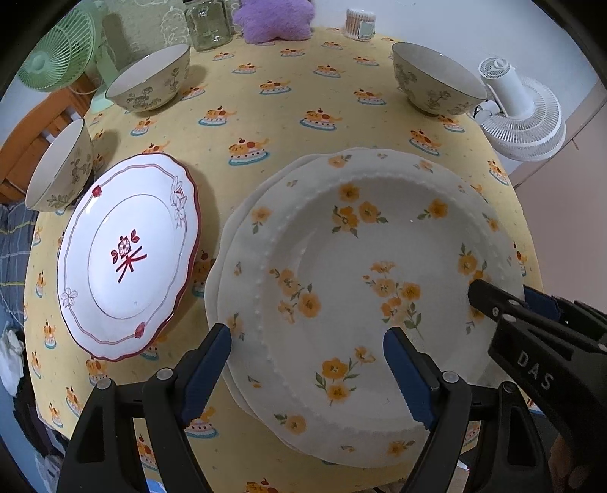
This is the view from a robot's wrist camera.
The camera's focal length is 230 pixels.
The image puts the point at <437, 245> at a depth of 15.1 cm.
The point at <423, 314> appears at a camera distance of 14.7 cm.
Measured in 3D, the distance from the point at <358, 272> to the point at <209, 262> is 11.0 cm.
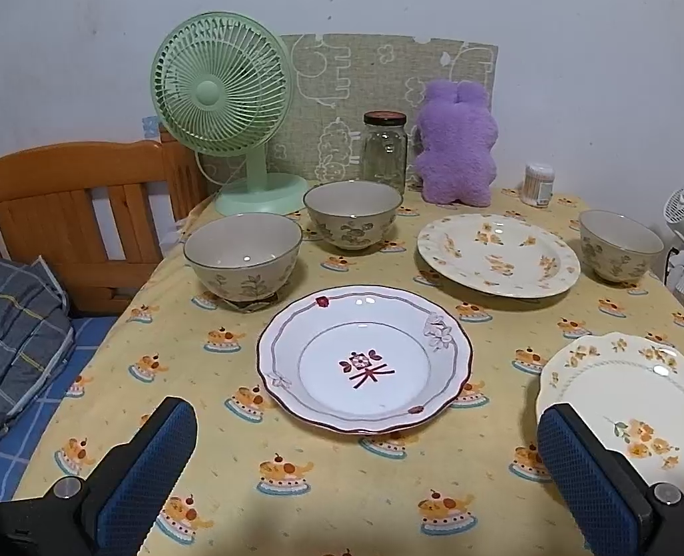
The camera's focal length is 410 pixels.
The image puts the point at <501, 40> at a depth of 60.9 cm.
The point at <246, 124> appears at a camera distance of 51.8 cm.
Measured in 3D, the distance from the point at <355, 325> to the point at <496, 22> is 60.1 cm.
